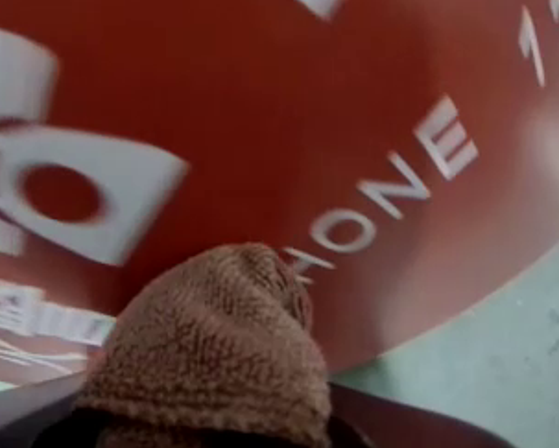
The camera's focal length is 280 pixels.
What depth does the camera see the spot at pixel x=355, y=102 at? Give it in centimeters. 6.2 cm
Can you estimate how far the brown knitted cloth at pixel x=209, y=373 is from the spot at pixel x=185, y=292? Give it in centimeters. 2.7 cm
Depth of the brown knitted cloth at pixel x=209, y=373 from the viewer? Give it in centimeters. 5.6 cm
